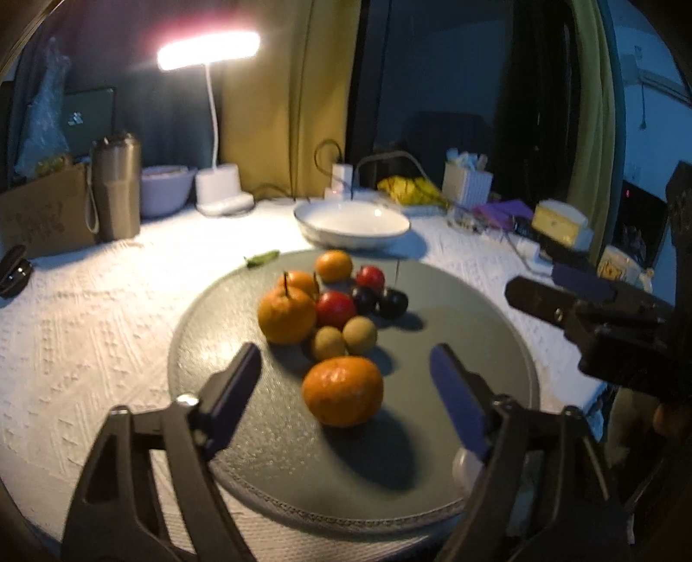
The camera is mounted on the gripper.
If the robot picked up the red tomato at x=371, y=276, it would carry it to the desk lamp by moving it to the left in the frame.
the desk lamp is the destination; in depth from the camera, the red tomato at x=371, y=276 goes farther
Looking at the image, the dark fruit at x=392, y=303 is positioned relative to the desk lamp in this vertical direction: down.
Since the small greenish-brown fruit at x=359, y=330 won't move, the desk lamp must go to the right in the image to meet it.
